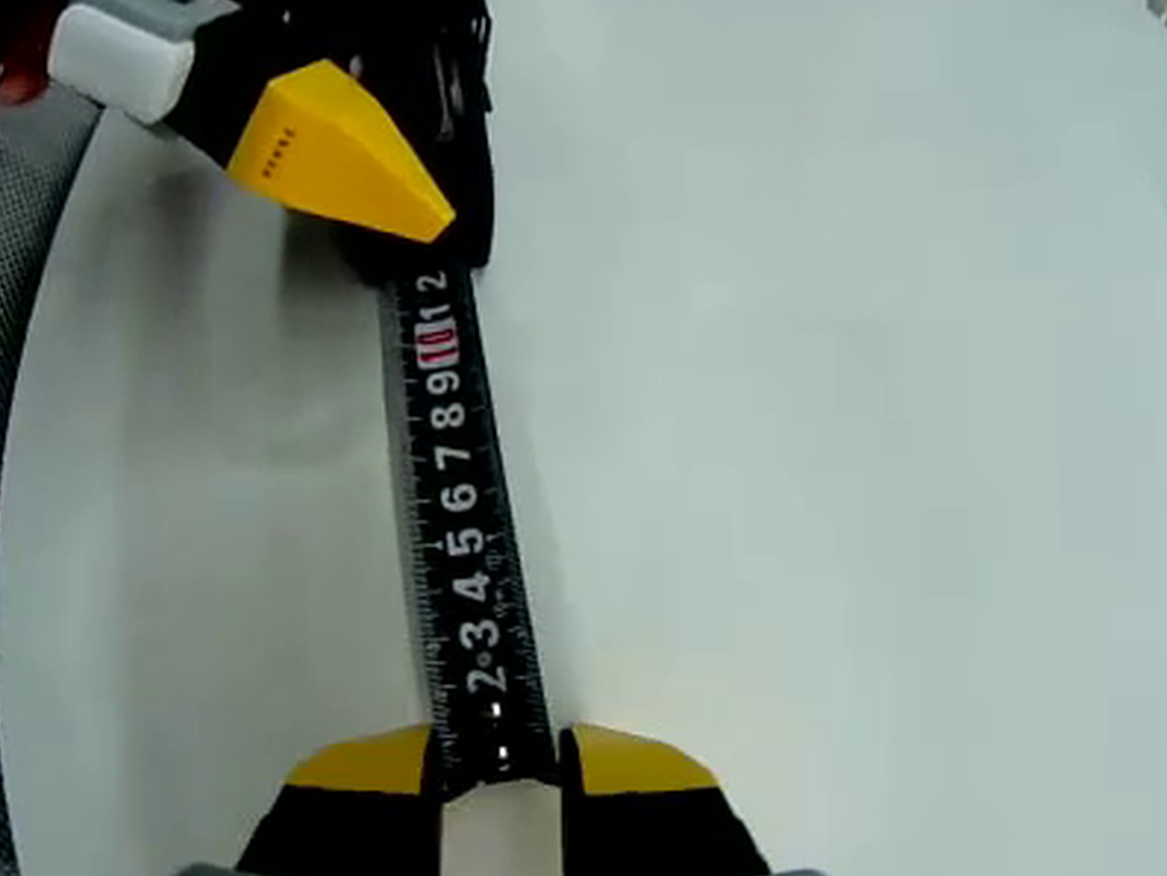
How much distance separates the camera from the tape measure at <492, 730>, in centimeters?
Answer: 11.4 cm
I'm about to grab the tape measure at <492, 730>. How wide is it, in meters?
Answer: 0.023 m
